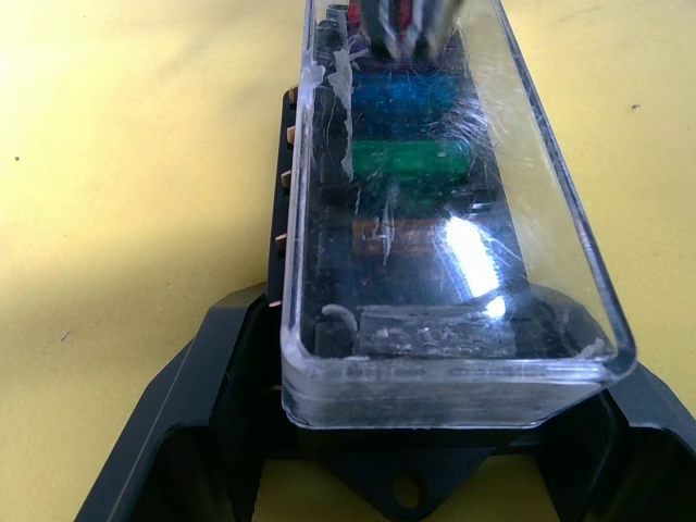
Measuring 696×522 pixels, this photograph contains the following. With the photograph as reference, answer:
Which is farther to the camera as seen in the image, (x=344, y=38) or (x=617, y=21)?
(x=617, y=21)

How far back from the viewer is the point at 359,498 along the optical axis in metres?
0.075

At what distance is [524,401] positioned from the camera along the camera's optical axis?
0.056 m

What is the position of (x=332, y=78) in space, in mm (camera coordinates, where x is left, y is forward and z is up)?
(2, 80, 34)

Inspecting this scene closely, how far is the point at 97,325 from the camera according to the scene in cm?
9.4

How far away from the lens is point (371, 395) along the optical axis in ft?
0.177

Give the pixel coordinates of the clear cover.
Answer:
(436, 228)

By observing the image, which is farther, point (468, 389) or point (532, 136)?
point (532, 136)

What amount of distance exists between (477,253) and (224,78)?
111 mm

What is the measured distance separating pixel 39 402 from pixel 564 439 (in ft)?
0.323

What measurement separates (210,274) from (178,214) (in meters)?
0.021

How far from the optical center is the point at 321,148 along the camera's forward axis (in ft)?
0.240

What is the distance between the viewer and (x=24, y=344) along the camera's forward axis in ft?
0.305

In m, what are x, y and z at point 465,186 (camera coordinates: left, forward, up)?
(-0.020, 0.072, 0.012)

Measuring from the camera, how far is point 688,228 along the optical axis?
3.95 inches

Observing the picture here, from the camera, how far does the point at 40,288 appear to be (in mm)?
100

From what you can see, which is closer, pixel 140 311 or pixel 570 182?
pixel 570 182

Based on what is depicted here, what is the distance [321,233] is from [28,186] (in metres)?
0.102
